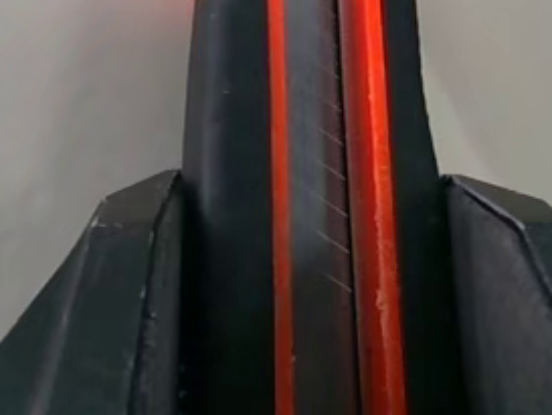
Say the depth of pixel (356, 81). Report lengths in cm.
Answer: It's 9.6 cm away.
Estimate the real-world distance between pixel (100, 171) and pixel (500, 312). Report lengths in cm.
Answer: Close to 5.4 cm.
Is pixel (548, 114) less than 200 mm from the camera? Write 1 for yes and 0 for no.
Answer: 1
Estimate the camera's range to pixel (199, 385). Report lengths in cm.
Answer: Its depth is about 7.9 cm.
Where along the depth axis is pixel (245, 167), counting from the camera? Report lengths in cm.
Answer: I'd say 8.7 cm.
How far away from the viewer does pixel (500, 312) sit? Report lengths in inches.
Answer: Pixel (500, 312) sits about 3.0 in away.
